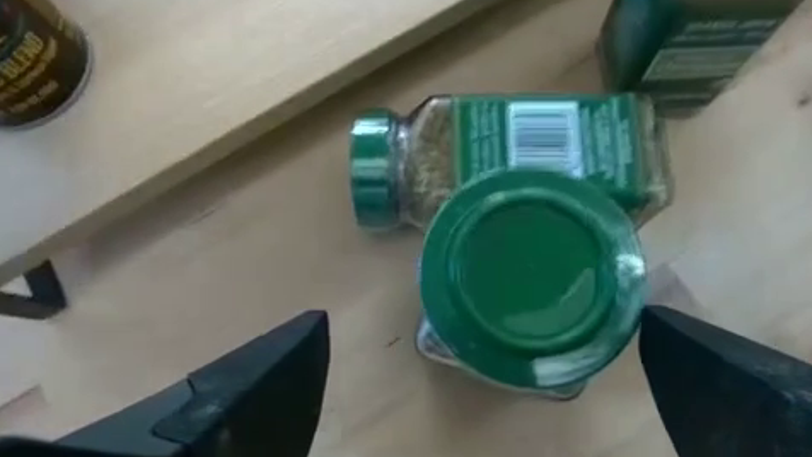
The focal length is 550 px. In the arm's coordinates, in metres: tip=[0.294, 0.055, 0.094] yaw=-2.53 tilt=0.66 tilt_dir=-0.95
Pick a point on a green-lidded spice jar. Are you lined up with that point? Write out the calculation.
Green-lidded spice jar: pixel (591, 137)
Where the gripper would land if lowered straight down: (478, 334)
Offset right in the image ≈ 0.043 m
Offset up in the image ≈ 0.072 m
Image right, in the arm's axes = (cos(yaw), sin(yaw)) = (cos(-2.53), sin(-2.53)) = (-0.819, -0.574)
Image up, in the arm's axes = (-sin(yaw), cos(yaw)) = (0.574, -0.819)
Move = offset right × image right + offset up × image up = 0.043 × (-0.819, -0.574) + 0.072 × (0.574, -0.819) = (0.006, -0.084) m
New position = tip + move = (0.294, 0.055) + (0.006, -0.084) = (0.300, -0.029) m
Distance to move = √(0.006² + (-0.084)²) = 0.084 m
Lined up (within 0.02 m)? 0.084 ≥ 0.02, so no
